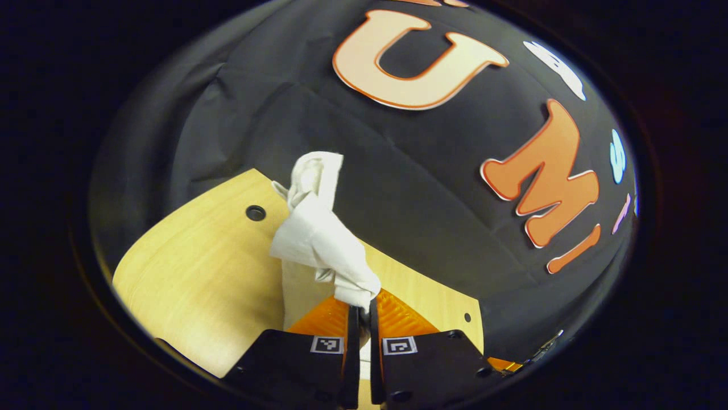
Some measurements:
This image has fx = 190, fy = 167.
[request] So how far away from us is point column 375, row 211 in this picture? Report lengths in mm. Roughly is fine.
[reply] 493 mm
[request] How far is point column 336, row 204 beyond point column 507, row 213 as seen from the camera? Report lengths in mm. Roughly is fine.
[reply] 174 mm
[request] Would you say point column 484, row 300 is behind point column 448, row 324, depth-wise, from the camera's view?
[reply] yes
[request] Depth of point column 214, row 176 from the viewer? Report lengths in mm. Roughly is fine.
[reply] 404 mm
[request] From the camera, how far is point column 513, row 228? Report lengths in mm. Roughly is fine.
[reply] 359 mm
[request] Give me the direct distance from point column 507, row 213 to point column 336, row 204. Report lengths in mm. Roughly is fine.
[reply] 465 mm
